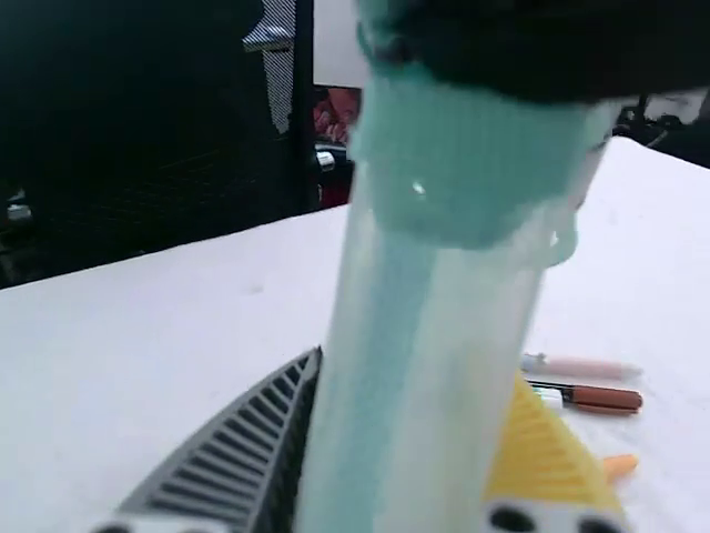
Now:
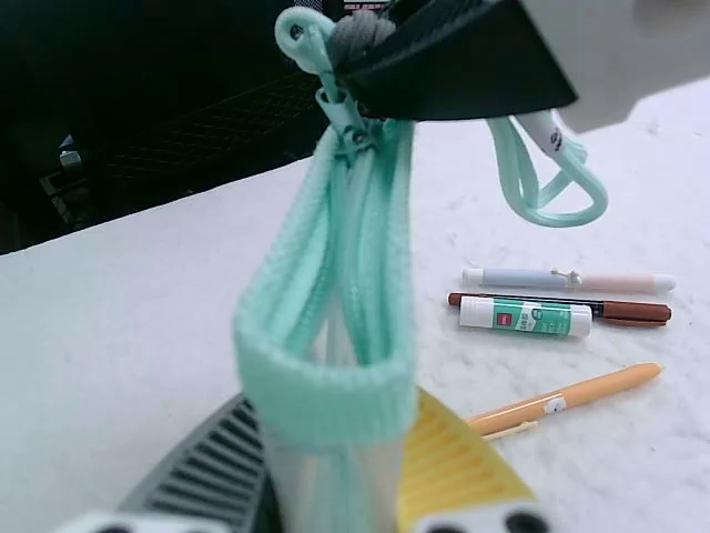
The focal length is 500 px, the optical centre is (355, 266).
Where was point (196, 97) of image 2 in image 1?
[160, 157]
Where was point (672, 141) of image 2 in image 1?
[630, 227]
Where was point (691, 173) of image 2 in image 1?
[650, 259]
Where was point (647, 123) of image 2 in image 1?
[604, 210]
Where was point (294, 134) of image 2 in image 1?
[258, 201]
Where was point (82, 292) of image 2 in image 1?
[3, 354]
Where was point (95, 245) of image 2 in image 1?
[27, 303]
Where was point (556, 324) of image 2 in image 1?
hidden
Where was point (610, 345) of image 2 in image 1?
[583, 434]
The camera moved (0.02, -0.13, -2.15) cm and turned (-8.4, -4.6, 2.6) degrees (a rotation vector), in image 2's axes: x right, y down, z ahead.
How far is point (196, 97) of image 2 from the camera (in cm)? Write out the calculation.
Same point in image 1: (160, 157)
Lens distortion: small
Without the rotation = (160, 157) rotated by (8.4, 4.6, -2.6) degrees = (191, 90)
Shift in y = 90 - 97 = -7 px, too small to triangulate
Estimated depth ≈ 66.4 cm
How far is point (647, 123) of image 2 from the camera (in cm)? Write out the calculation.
Same point in image 1: (604, 210)
Lens distortion: small
Without the rotation = (604, 210) rotated by (8.4, 4.6, -2.6) degrees = (660, 116)
Shift in x = 660 - 647 = 13 px
Pixels from centre = 660 - 355 = 305 px
Depth = (focal length * move right - pixels from centre * move ahead) / shift = (500 * 0.02 - 305 * (-2.15)) / 13 = (10 - (-655.75)) / 13 = 665.75 / 13 = 51.2 cm
